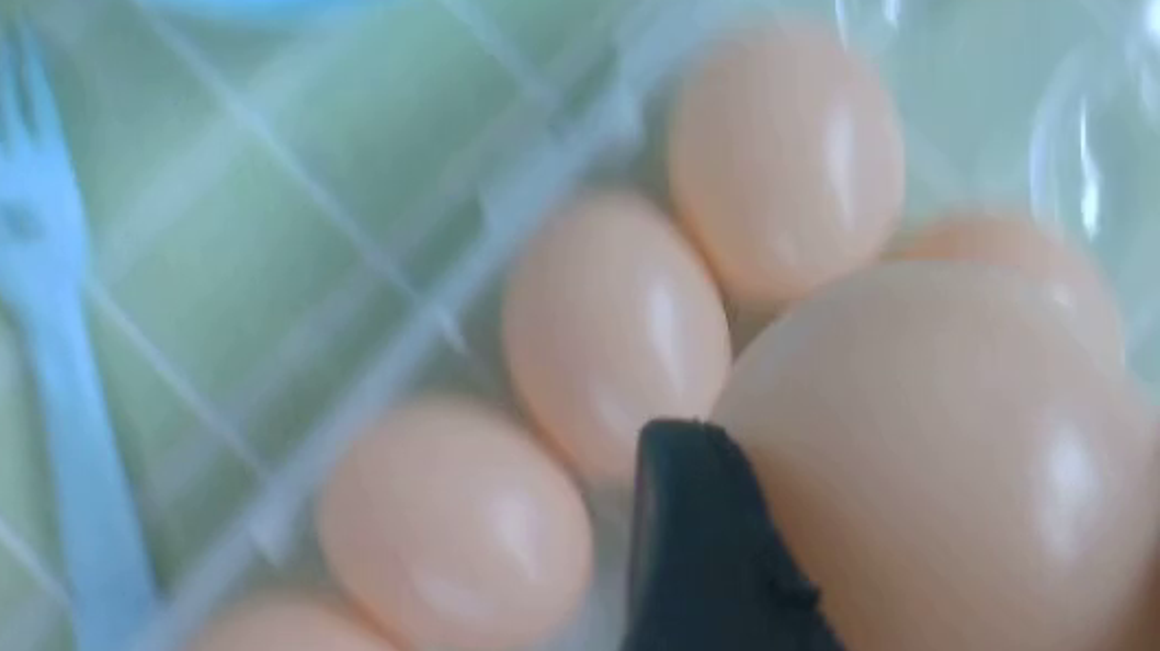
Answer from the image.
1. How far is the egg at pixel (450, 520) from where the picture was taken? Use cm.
Relative to the camera, the egg at pixel (450, 520) sits at a depth of 24.0 cm.
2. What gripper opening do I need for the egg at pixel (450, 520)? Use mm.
The physical width of the egg at pixel (450, 520) comes out to 50 mm.
